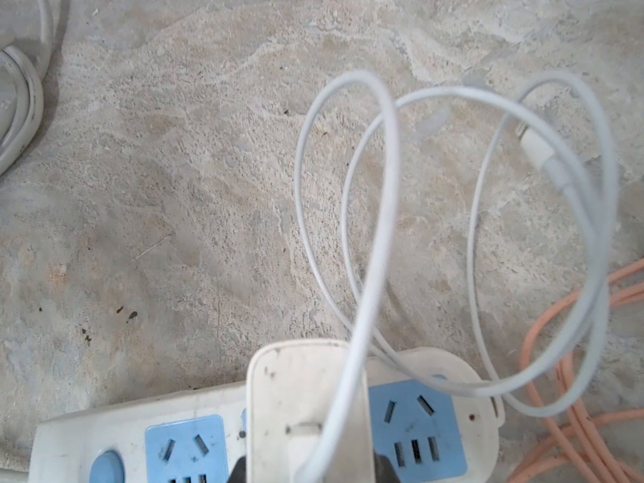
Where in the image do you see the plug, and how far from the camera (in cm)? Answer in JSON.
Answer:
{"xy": [309, 402], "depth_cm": 7.8}

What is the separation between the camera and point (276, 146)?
21.2 centimetres

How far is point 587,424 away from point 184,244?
198 mm

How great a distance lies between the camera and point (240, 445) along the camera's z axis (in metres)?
0.147

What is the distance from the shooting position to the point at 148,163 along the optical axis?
0.219 meters

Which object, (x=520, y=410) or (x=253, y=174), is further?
(x=253, y=174)

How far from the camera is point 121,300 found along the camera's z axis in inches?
7.88

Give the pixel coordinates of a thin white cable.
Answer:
(389, 182)

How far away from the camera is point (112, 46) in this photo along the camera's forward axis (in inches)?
9.57

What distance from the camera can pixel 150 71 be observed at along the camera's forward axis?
0.771 feet

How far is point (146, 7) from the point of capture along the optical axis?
0.812 feet

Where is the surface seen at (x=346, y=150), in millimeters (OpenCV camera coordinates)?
(12, -44, 207)

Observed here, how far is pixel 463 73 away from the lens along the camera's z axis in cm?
21.0

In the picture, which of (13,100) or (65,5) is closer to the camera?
(13,100)

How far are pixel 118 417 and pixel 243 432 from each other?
5.5 centimetres

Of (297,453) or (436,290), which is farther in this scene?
(436,290)

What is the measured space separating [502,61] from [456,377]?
0.159 metres

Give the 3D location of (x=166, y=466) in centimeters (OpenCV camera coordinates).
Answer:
(-6.3, 8.5, 14.9)

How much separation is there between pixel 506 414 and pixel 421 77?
163mm
